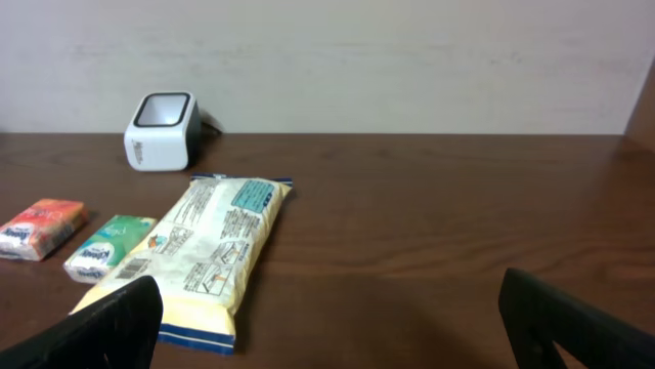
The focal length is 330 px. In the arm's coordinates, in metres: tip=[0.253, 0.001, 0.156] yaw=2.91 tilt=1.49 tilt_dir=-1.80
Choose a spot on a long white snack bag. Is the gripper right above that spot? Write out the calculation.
Long white snack bag: at (199, 250)
Where the gripper would land: below the image
Offset right in the image ≈ -0.113 m
Offset up in the image ≈ 0.162 m
Image right, in the arm's axes = (cos(yaw), sin(yaw)) = (cos(2.91), sin(2.91)) = (-0.973, 0.230)
Image up, in the arm's axes = (-sin(yaw), cos(yaw)) = (-0.230, -0.973)
Move = offset right × image right + offset up × image up = -0.113 × (-0.973, 0.230) + 0.162 × (-0.230, -0.973) = (0.073, -0.184) m
Target = tip + move = (0.253, 0.001) + (0.073, -0.184) = (0.326, -0.183) m
Length of the move = √(0.073² + (-0.184)²) = 0.198 m
Lined up (within 0.02 m)? 0.198 ≥ 0.02, so no
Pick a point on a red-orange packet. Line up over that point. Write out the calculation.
Red-orange packet: at (39, 229)
Where the gripper would land: below the image
Offset right in the image ≈ -0.290 m
Offset up in the image ≈ 0.200 m
Image right, in the arm's axes = (cos(yaw), sin(yaw)) = (cos(2.91), sin(2.91)) = (-0.973, 0.230)
Image up, in the arm's axes = (-sin(yaw), cos(yaw)) = (-0.230, -0.973)
Move = offset right × image right + offset up × image up = -0.290 × (-0.973, 0.230) + 0.200 × (-0.230, -0.973) = (0.236, -0.261) m
Target = tip + move = (0.253, 0.001) + (0.236, -0.261) = (0.489, -0.260) m
Length of the move = √(0.236² + (-0.261)²) = 0.352 m
Lined up to begin with (within 0.02 m)? 0.352 ≥ 0.02, so no
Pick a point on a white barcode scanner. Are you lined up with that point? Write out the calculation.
White barcode scanner: at (162, 133)
Where the gripper would land: below the image
Offset right in the image ≈ -0.231 m
Offset up in the image ≈ 0.373 m
Image right, in the arm's axes = (cos(yaw), sin(yaw)) = (cos(2.91), sin(2.91)) = (-0.973, 0.230)
Image up, in the arm's axes = (-sin(yaw), cos(yaw)) = (-0.230, -0.973)
Move = offset right × image right + offset up × image up = -0.231 × (-0.973, 0.230) + 0.373 × (-0.230, -0.973) = (0.139, -0.416) m
Target = tip + move = (0.253, 0.001) + (0.139, -0.416) = (0.392, -0.415) m
Length of the move = √(0.139² + (-0.416)²) = 0.439 m
Lined up (within 0.02 m)? 0.439 ≥ 0.02, so no
